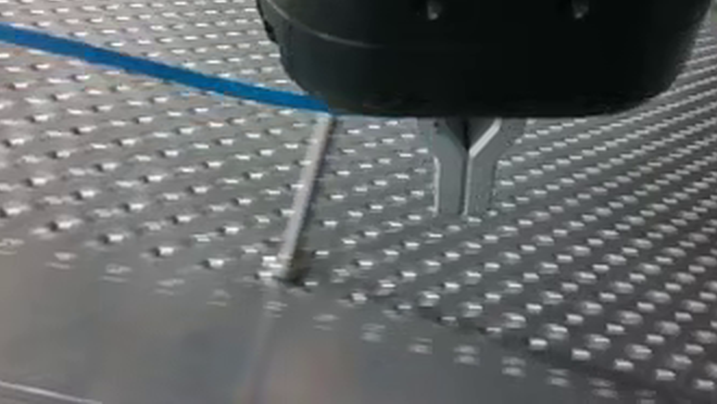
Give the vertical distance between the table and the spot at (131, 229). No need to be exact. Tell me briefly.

Its height is 0 centimeters.

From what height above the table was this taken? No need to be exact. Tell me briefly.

The camera is at 21 centimeters.

